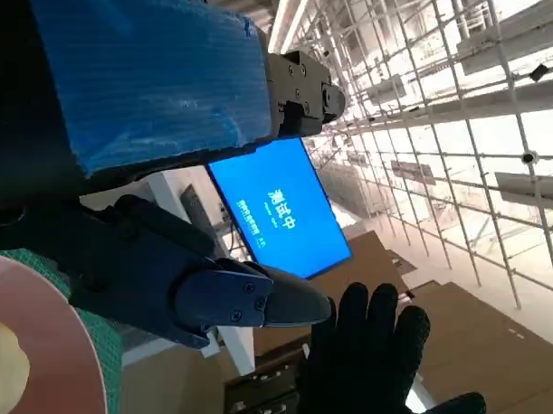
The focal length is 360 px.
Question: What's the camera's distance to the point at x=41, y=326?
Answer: 30.0 cm, roughly.

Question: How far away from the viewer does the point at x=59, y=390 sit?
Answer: Depth: 29.8 cm.

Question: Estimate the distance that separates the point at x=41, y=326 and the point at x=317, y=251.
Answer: Just about 108.3 cm.

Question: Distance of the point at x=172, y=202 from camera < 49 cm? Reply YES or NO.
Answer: NO.

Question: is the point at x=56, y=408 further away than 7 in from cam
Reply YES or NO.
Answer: YES.

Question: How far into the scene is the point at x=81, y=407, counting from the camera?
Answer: Somewhere near 29.5 cm.

